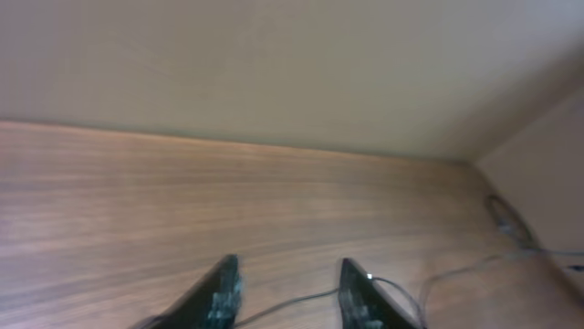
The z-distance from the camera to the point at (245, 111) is 546 millimeters.
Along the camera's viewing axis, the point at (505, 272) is 725 millimeters out.
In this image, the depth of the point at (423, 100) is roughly 689 millimeters.
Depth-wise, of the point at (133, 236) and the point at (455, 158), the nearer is the point at (133, 236).
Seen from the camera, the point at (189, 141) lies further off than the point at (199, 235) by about 103 millimeters.
